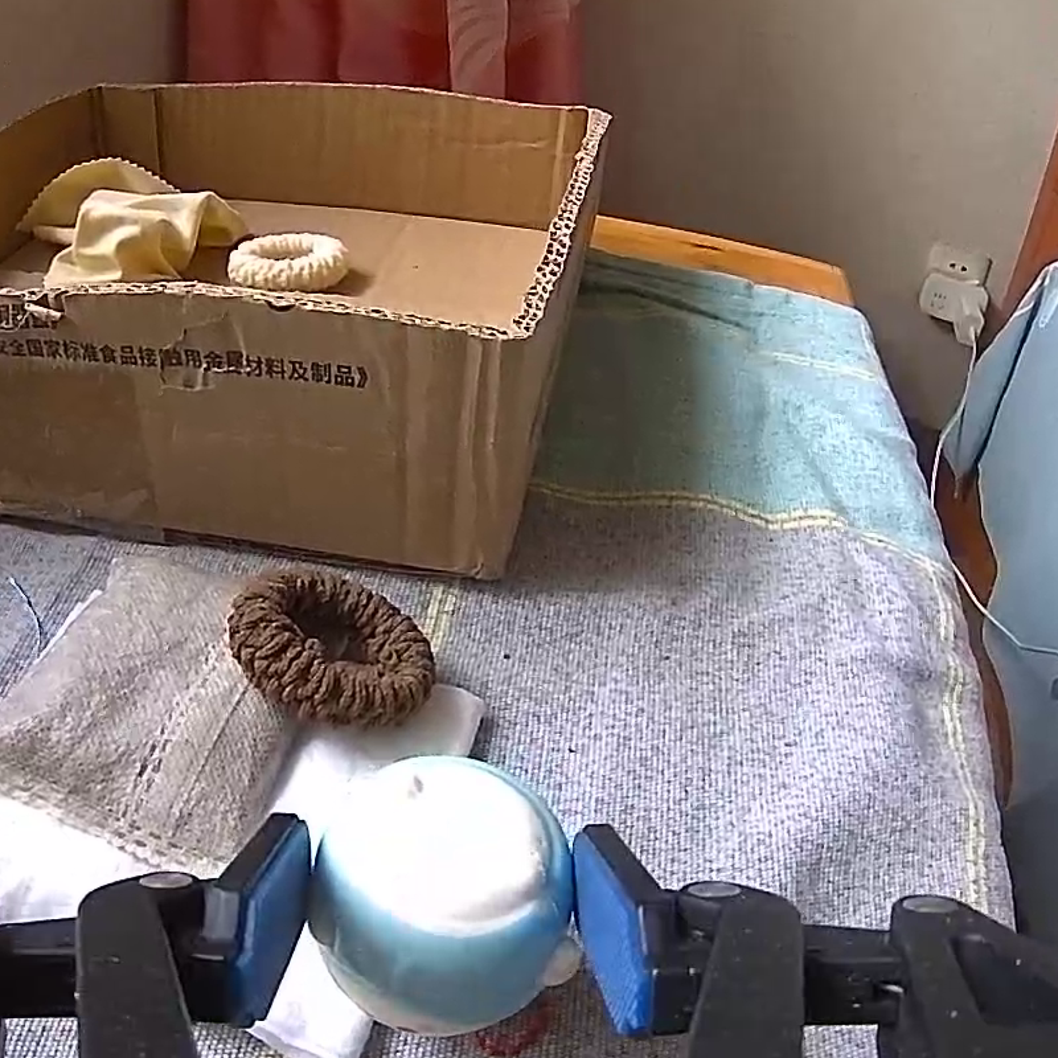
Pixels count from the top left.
Sliding the cream scrunchie at 281,258 away from the round blue-and-white plush toy? Push it left or right, as the camera sees it?
left
If the cream scrunchie at 281,258 had been mistakenly moved to exactly where the round blue-and-white plush toy is, which way would it need to go back in the image, left or right?
left
If you slide a sheet of paper up over the printed photo from its bottom edge, which of the round blue-and-white plush toy or the cream scrunchie at 281,258 gets hidden first?
the round blue-and-white plush toy
By the rule that equal-sized things look smaller with distance, which of two equal-sized objects at these positions would seem smallest, the cream scrunchie at 281,258 or the round blue-and-white plush toy?
the cream scrunchie
Would the camera flash's light be weaker by the time it reached the round blue-and-white plush toy than at the brown scrunchie at 361,669?
no
For which would a laser rangefinder at the camera measure a longer light flight time: the cream scrunchie at 281,258 or the brown scrunchie at 361,669?
the cream scrunchie
